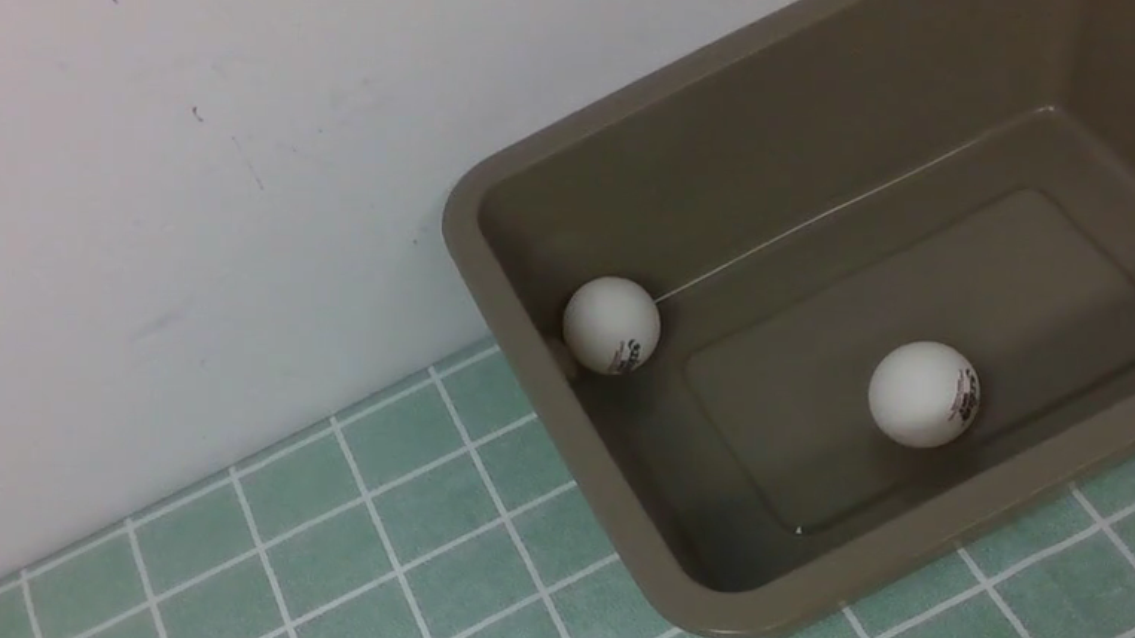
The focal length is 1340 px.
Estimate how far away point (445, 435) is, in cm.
56.6
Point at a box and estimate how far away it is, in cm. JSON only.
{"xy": [756, 600], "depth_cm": 40.1}
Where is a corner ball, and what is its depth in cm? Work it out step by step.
Pixel: (612, 327)
Endpoints: (563, 326), (661, 326)
Apparent size = 661 − 563 = 98 px
True size ≈ 4.0 cm
Distance from the camera = focal length × true size ÷ apparent size = 1340 × 4.0 ÷ 98 = 54.7 cm
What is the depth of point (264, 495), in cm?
56.6
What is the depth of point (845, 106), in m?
0.551
